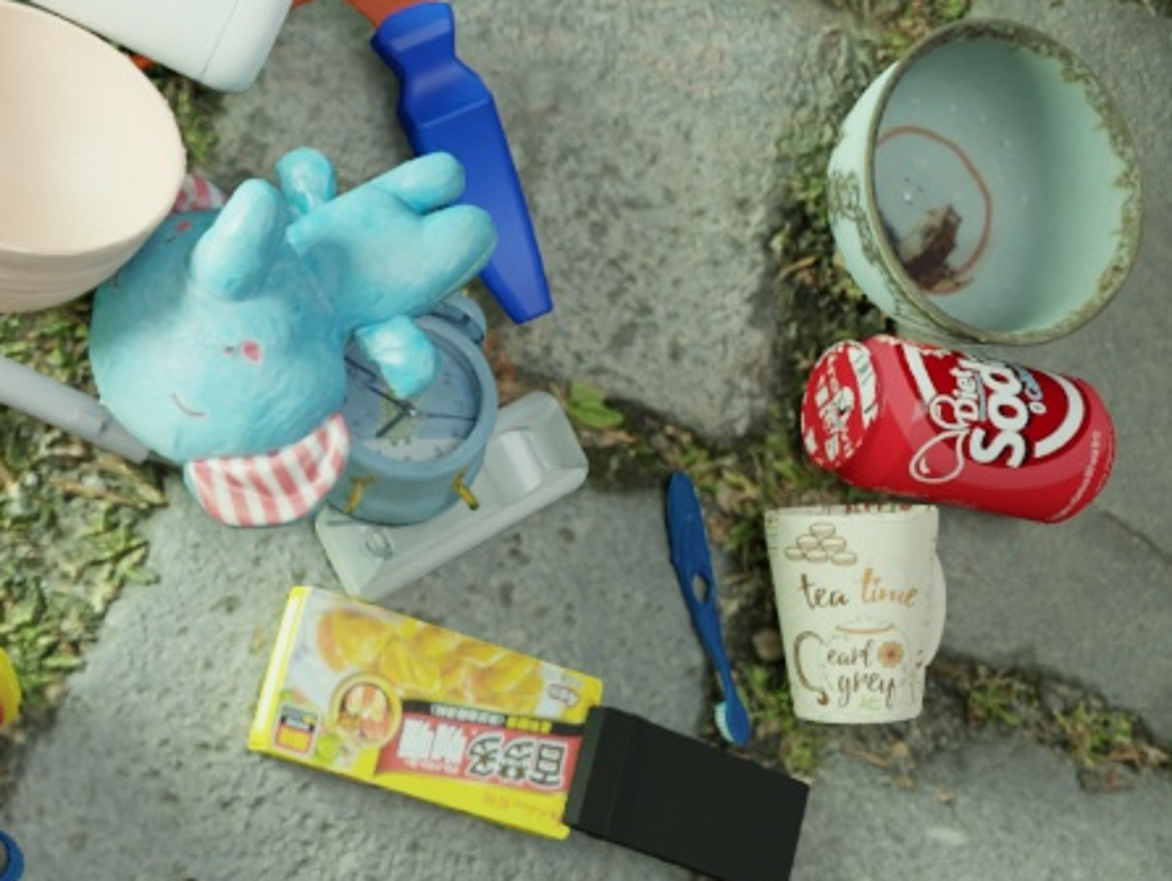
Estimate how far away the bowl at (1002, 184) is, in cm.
118.1
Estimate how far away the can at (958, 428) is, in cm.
117.7
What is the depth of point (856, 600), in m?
1.117
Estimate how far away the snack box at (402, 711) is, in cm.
107.6
